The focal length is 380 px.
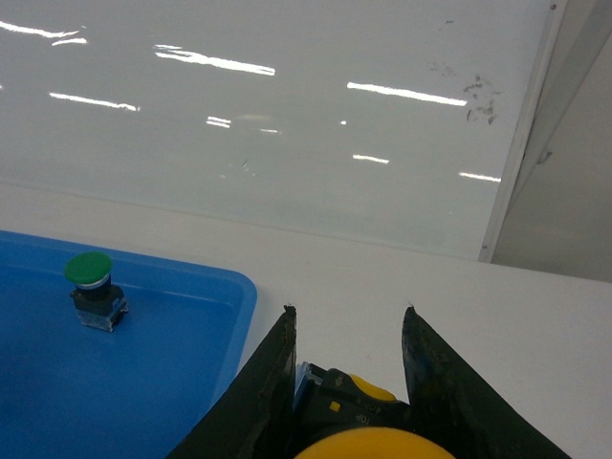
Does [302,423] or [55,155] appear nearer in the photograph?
[302,423]

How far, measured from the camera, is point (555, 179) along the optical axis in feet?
1.830

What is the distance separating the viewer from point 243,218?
55.9cm

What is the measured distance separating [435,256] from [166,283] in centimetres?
35.5

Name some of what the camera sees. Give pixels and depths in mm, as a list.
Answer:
- yellow button (378, 445): 60 mm
- green button (89, 269): 337 mm

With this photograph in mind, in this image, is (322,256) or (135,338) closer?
(135,338)

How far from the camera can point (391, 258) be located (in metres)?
0.530

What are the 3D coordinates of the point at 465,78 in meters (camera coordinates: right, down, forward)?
(0.198, -0.212, 0.503)

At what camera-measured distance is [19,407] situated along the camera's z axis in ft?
1.034

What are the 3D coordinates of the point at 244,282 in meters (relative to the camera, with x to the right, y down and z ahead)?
(-0.075, 0.046, 0.413)

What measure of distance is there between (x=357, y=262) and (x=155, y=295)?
0.823ft

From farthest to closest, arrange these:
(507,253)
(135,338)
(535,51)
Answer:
(507,253)
(535,51)
(135,338)

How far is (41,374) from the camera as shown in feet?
1.106

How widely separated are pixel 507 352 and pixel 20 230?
0.599m

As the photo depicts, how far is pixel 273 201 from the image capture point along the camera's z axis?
0.551 metres

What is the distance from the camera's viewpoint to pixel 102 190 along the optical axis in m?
0.555

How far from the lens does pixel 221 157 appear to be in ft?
1.748

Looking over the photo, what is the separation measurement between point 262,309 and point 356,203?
0.700 feet
